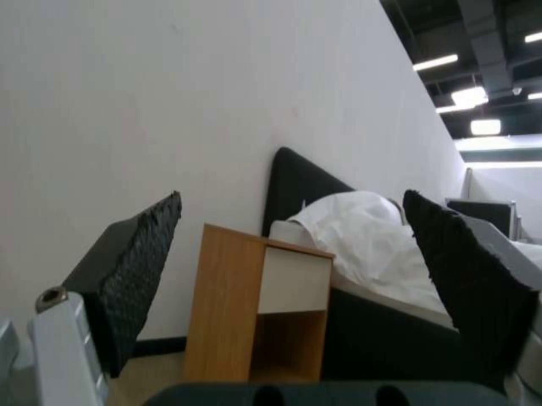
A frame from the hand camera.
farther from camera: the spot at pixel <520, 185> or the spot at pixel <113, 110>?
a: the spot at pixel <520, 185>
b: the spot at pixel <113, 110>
a
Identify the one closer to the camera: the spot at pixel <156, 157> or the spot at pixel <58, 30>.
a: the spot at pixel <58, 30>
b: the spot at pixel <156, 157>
a
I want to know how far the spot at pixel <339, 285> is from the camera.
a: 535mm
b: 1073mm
b
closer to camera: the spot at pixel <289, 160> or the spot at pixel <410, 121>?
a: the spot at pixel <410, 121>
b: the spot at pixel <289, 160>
b
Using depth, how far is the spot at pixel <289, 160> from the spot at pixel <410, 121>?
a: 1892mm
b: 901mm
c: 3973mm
a
